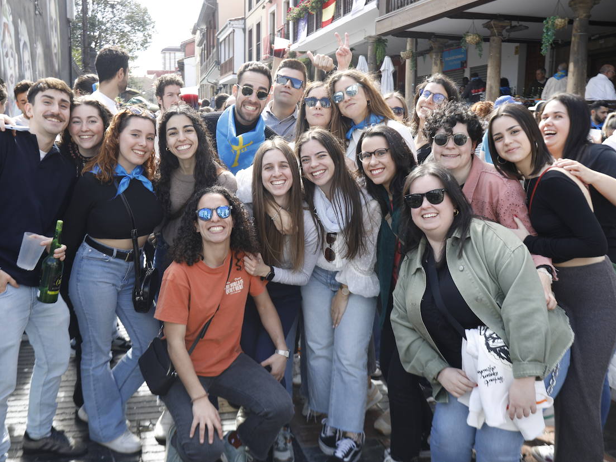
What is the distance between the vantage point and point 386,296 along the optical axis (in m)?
3.08

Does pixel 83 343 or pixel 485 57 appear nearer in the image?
pixel 83 343

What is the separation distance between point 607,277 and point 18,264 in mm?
2946

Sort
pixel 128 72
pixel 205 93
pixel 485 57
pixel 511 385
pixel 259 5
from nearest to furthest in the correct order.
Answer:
pixel 511 385
pixel 128 72
pixel 485 57
pixel 259 5
pixel 205 93

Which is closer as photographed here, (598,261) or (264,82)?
(598,261)

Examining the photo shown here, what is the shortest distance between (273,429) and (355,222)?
1239 millimetres

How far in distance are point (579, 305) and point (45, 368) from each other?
113 inches

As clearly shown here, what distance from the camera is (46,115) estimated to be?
107 inches

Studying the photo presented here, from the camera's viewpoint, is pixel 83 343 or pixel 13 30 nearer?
pixel 83 343

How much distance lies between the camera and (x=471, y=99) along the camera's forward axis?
12094 mm

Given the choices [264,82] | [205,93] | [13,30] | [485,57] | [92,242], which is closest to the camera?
[92,242]

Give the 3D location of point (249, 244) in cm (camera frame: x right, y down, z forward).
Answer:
(-34, 8, 301)

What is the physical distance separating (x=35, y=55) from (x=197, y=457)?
30.2ft

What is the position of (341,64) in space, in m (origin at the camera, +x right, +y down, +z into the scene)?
(0.28, -1.41, 4.49)

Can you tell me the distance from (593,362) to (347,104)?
7.06 ft

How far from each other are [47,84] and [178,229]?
1.03 meters

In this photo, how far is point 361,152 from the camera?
3169 mm

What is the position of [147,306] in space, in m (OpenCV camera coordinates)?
(-0.92, 0.44, 2.99)

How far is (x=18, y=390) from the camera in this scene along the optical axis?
12.4 ft

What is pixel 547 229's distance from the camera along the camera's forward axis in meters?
2.71

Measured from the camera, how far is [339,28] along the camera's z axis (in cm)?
1545

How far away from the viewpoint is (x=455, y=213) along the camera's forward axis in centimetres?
270

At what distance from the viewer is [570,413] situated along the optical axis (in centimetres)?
265
